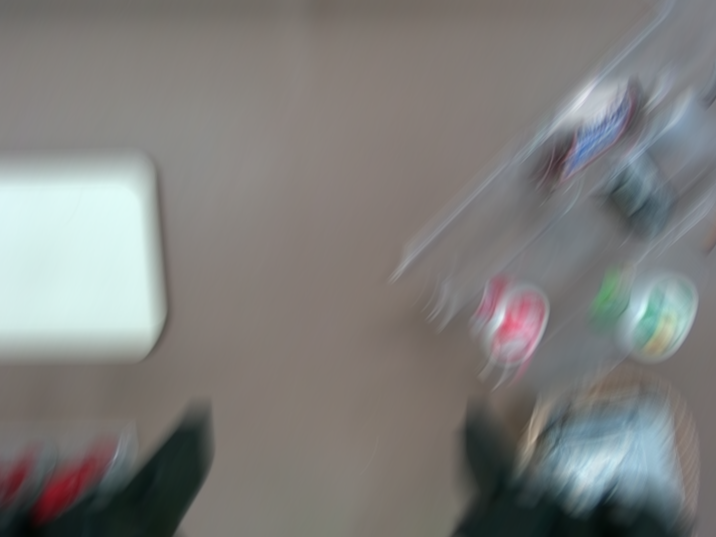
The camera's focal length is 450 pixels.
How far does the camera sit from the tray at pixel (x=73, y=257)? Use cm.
63.7
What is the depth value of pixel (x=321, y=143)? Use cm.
59.9
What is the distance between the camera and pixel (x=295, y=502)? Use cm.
68.1
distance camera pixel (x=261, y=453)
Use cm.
67.1
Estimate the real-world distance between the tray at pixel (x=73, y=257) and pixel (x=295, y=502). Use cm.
48.7
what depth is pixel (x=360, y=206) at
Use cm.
61.1
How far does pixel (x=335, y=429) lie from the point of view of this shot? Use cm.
66.1
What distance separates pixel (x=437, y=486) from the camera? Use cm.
67.4
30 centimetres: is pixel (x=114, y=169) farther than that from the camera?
Yes.
